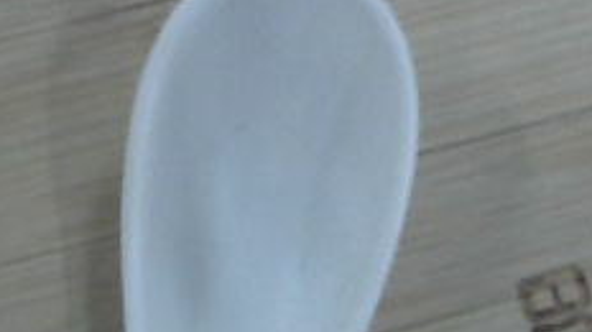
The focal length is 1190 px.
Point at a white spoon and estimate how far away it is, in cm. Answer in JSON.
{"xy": [271, 149], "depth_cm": 15.4}
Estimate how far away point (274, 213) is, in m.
0.152
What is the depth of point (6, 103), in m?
0.160
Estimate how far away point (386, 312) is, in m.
0.157
